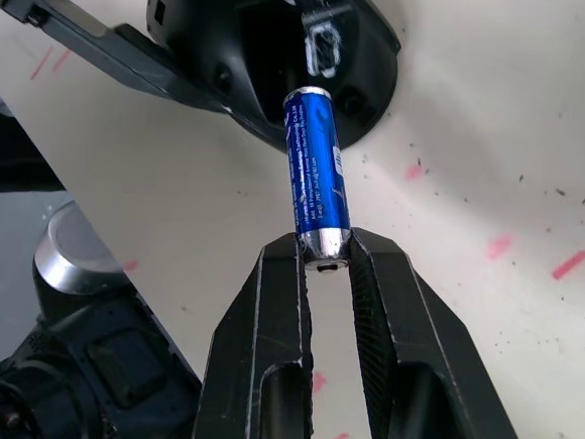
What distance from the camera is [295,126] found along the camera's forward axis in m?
0.10

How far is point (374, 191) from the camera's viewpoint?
0.14 meters

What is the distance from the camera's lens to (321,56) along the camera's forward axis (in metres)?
0.12

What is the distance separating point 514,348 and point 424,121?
0.08 meters

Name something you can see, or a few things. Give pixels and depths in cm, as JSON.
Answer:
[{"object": "blue battery", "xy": [317, 172], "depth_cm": 9.7}]

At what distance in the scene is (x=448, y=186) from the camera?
0.13 m

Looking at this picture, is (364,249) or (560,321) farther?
(560,321)

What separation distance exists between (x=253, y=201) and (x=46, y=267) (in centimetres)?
27.1

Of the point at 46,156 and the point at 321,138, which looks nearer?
the point at 321,138

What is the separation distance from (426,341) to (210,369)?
34 mm

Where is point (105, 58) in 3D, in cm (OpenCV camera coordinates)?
(-6.2, -5.3, 13.0)

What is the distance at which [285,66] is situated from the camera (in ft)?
0.41

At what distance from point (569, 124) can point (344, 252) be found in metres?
0.08

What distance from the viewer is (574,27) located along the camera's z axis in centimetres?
11.7

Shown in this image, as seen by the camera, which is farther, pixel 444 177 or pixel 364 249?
pixel 444 177

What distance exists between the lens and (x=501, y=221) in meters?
0.12

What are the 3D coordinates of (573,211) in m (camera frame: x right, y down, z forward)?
(0.083, -0.002, 0.118)

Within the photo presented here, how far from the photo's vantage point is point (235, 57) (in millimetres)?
124
